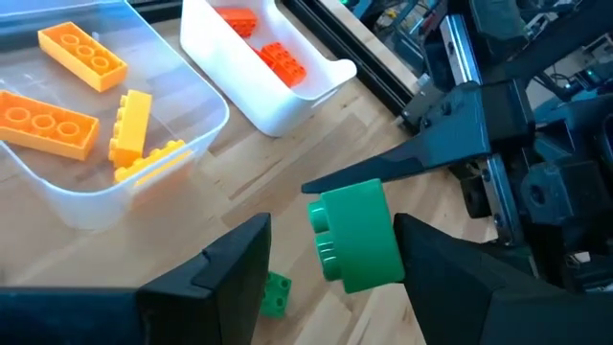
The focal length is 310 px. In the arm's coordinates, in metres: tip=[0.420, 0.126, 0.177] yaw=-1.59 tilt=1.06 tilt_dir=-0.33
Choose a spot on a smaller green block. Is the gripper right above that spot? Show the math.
Smaller green block: pixel (276, 293)
Going straight down, the gripper lands at: (337, 229)
Offset right in the image ≈ 0.049 m (measured parallel to the ground, though from here the point appears left of the landing spot)
Offset up in the image ≈ 0.027 m (measured parallel to the ground, though from here the point appears below the landing spot)
Image right, in the arm's axes = (cos(yaw), sin(yaw)) = (cos(-1.59), sin(-1.59)) = (-0.019, -1.000)
Image up, in the arm's axes = (-sin(yaw), cos(yaw)) = (1.000, -0.019)
Move = offset right × image right + offset up × image up = 0.049 × (-0.019, -1.000) + 0.027 × (1.000, -0.019) = (0.026, -0.050) m
Target = tip + move = (0.420, 0.126) + (0.026, -0.050) = (0.446, 0.076) m
Distance to move = √(0.026² + (-0.050)²) = 0.056 m
Lined up (within 0.02 m)? 0.056 ≥ 0.02, so no
